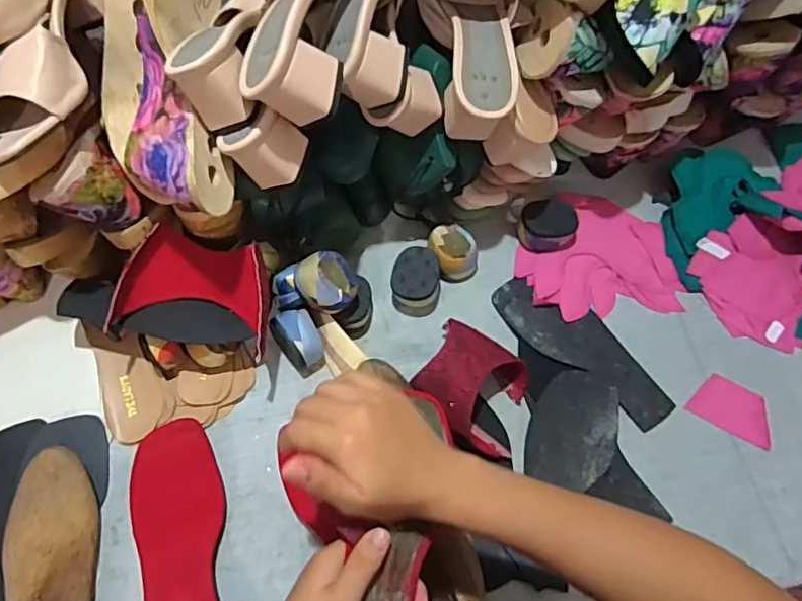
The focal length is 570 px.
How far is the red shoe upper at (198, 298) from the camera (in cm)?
55.5
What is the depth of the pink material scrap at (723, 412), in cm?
58.0
